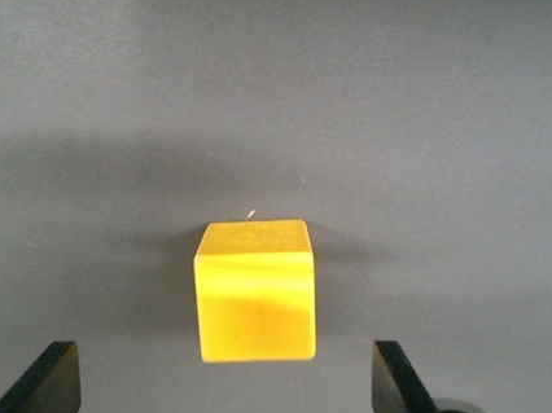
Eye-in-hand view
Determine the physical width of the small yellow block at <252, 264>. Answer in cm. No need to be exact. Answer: 5 cm
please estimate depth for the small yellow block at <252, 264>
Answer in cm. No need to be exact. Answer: 21 cm
